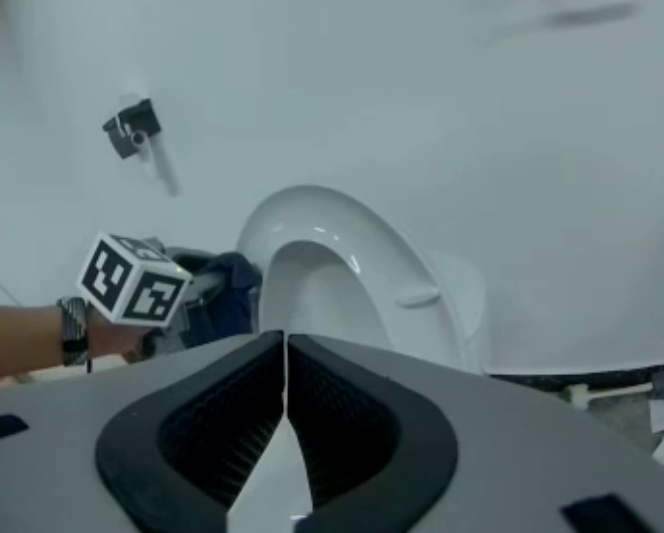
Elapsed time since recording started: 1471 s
Need depth of the point seen at (222, 282) from the camera. 0.374 m.
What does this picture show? A gripper camera view of a glossy white oval fixture with a bowl-like hollow, with a person's arm and a marker cube to its left.
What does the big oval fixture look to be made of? It looks like glossy ceramic or plastic.
How long would a straight line from the point at (556, 252) to the point seen at (222, 282) be? 0.629 m.
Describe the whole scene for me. A glossy white oval fixture with a hollow center sits in front of a pale, plain surface. On the left, a forearm with a wristband reaches in near a cube with black and white markers and some dark blue material, and a small dark object sits above. Black gripper fingers on a grey body fill the bottom of the view.
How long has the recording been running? It has been running for 1471 s.
